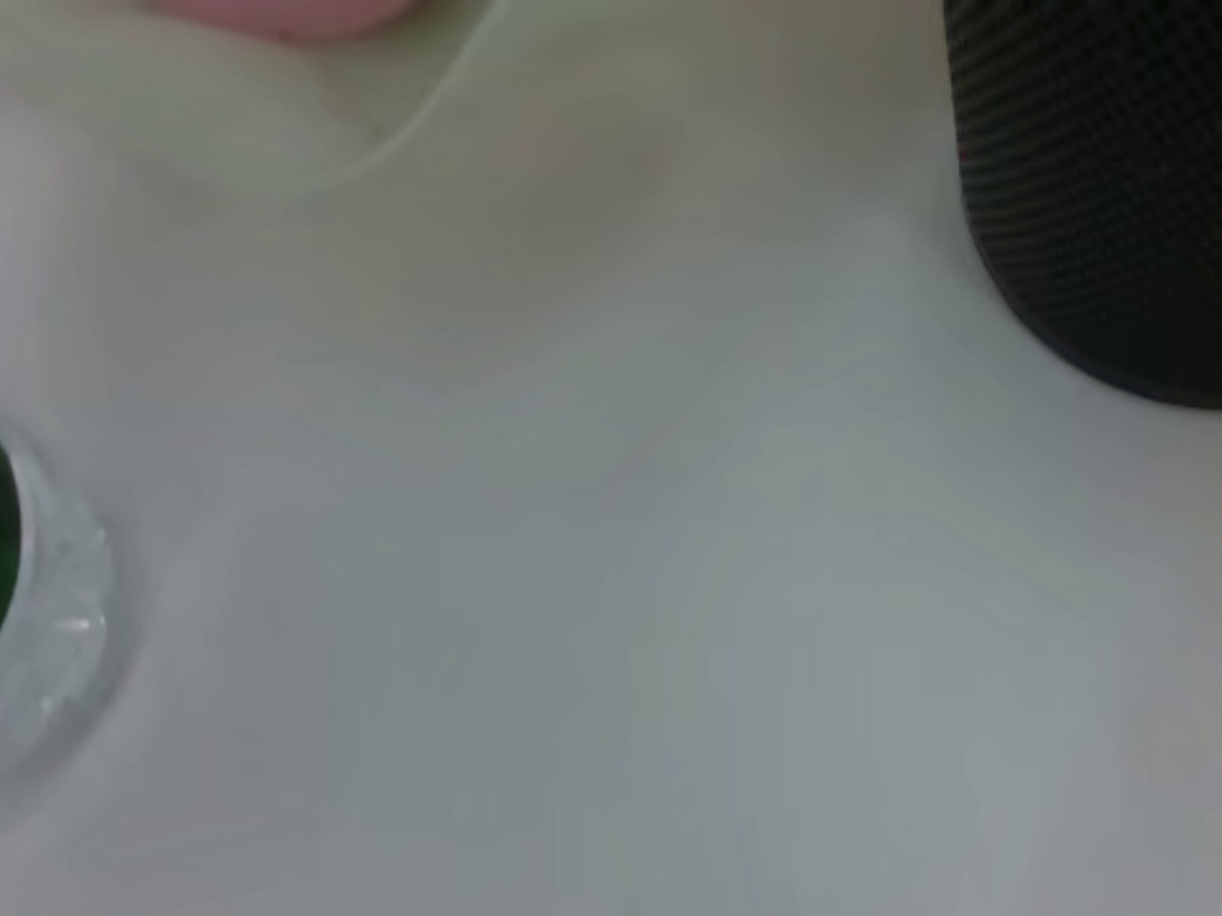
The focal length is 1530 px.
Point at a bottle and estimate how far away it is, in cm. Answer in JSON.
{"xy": [31, 542], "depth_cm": 20.6}
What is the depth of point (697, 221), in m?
0.235
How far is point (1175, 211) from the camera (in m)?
0.169
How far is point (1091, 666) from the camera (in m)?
0.206
